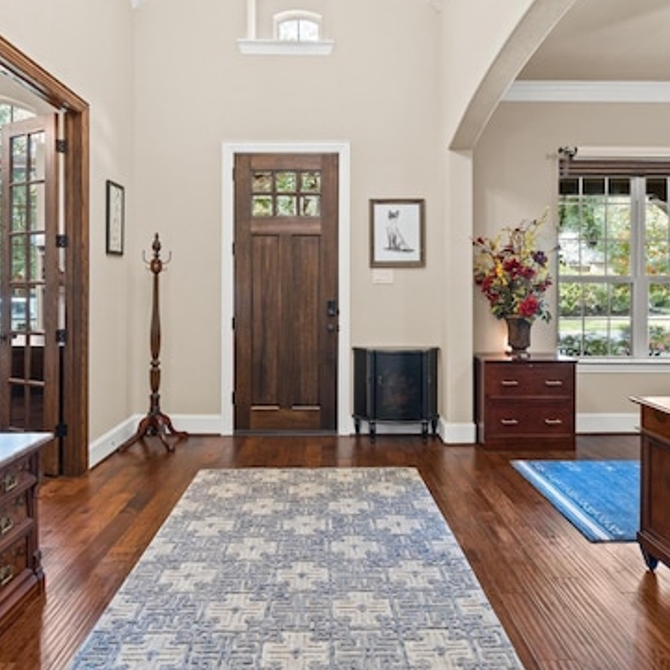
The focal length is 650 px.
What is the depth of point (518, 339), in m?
5.098
